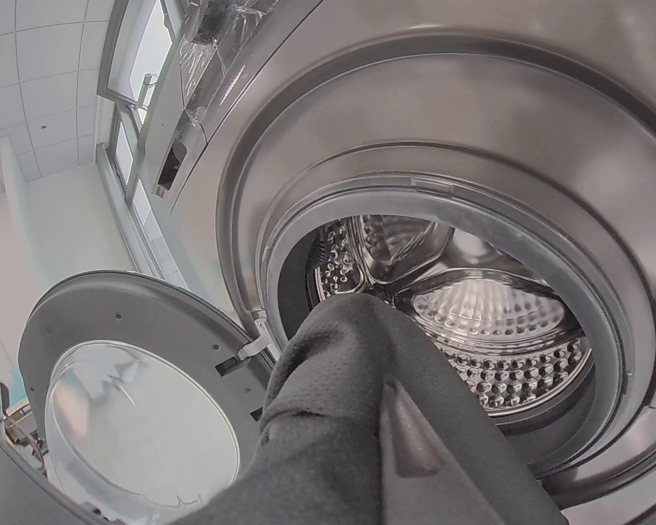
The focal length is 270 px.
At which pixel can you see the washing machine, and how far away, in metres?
[521,96], 0.078 metres

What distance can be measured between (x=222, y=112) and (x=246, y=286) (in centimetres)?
19.1

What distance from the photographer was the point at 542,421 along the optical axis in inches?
7.61

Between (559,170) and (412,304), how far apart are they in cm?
49.8

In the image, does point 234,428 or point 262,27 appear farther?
point 234,428

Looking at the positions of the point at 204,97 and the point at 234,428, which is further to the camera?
the point at 234,428

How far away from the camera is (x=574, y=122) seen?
0.069 metres

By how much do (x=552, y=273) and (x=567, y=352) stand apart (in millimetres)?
389

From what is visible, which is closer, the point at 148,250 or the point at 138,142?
the point at 138,142

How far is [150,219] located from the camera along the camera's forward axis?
2.897 meters

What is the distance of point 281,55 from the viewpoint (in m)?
0.131

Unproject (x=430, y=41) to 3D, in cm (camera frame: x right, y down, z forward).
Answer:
(4.2, -9.4, 8.6)

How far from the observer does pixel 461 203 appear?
4.52 inches

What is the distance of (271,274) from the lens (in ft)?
0.817

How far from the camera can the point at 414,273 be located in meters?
0.512

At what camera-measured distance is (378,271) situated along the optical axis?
569 mm

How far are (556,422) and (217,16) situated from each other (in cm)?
43.3

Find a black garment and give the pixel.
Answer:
(317, 445)

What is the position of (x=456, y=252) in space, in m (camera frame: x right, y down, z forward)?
(0.218, -0.015, 0.423)
